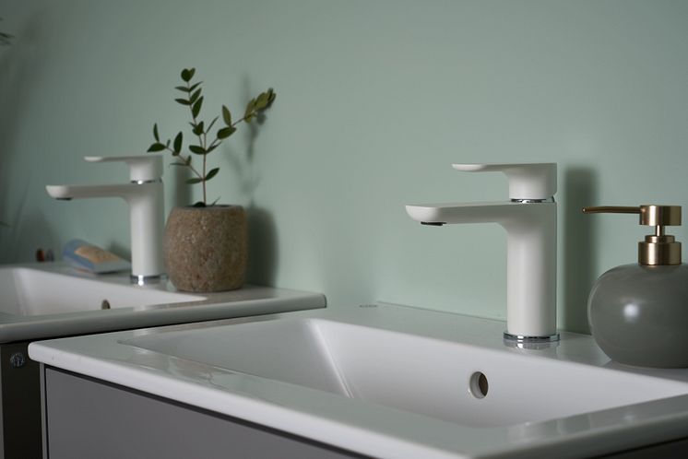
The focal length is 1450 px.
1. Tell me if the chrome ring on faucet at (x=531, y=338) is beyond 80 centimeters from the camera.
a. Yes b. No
a
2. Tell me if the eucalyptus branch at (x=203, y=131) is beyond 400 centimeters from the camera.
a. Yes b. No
b
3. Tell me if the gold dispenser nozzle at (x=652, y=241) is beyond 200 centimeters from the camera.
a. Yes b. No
b
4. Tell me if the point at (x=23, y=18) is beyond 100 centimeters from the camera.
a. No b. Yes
b
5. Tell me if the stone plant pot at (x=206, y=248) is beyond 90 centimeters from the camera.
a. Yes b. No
a
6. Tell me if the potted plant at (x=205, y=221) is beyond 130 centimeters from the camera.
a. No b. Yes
b
